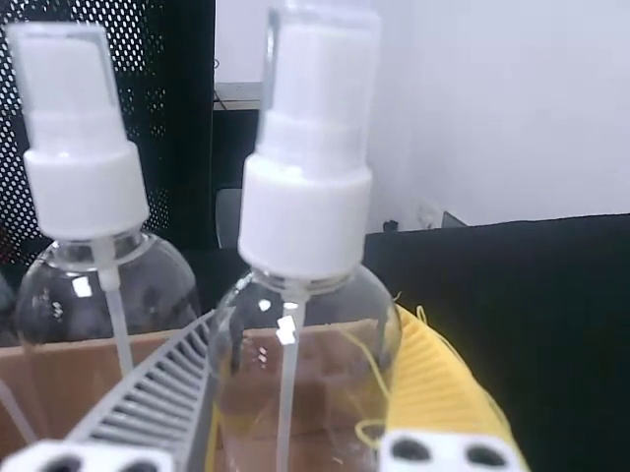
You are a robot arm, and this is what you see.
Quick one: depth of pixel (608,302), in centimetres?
27.8 cm
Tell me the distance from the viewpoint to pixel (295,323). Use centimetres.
8.6 cm
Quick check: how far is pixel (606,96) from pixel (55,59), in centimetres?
99.4 cm
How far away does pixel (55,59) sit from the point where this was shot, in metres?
0.088 m
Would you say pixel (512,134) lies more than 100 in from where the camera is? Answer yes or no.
no
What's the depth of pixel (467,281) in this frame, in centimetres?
30.3 cm
